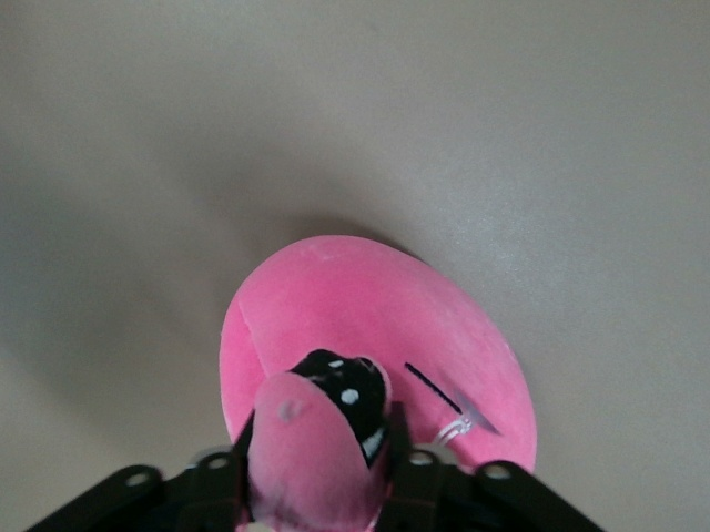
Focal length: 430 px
### Which of the toy at (377,321) or the surface at (125,196) is the shorter distance from the camera? Reply in plain English.
The toy at (377,321) is nearer.

### For the surface at (528,259) and the surface at (286,493), whose distance to the camera is larger? Reply in plain English.
The surface at (528,259) is further away.

### Find the distance between the surface at (160,41) and the toy at (377,321). Round it. Reply in plain English.
It comes to 10 inches.

### How far off is the surface at (685,392) from whoever took this picture? Round it. Reply in plain English.
The depth is 11 inches.

